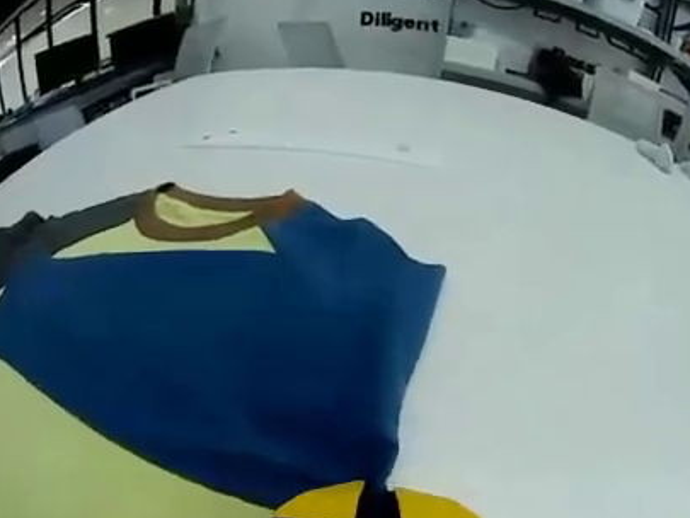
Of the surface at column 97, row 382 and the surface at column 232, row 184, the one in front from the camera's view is the surface at column 97, row 382.
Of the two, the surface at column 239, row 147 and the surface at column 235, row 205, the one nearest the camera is the surface at column 235, row 205.
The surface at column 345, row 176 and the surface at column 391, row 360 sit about 0.196 metres from each other.
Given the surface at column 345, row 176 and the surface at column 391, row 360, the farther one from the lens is the surface at column 345, row 176.
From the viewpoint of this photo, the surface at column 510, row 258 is 0.218 metres away.
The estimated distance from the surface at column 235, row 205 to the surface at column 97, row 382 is 0.158 metres.
